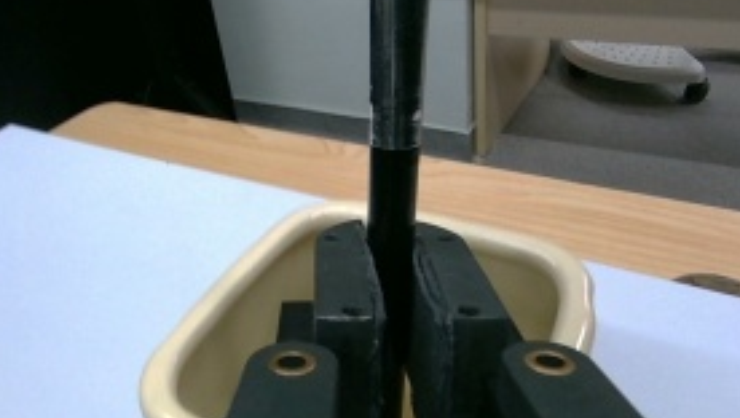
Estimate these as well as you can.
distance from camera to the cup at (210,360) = 5.1 in
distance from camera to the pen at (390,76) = 3.3 in
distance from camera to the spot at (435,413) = 3.1 in
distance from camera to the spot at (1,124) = 45.8 in
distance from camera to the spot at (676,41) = 47.2 in
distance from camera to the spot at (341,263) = 3.6 in
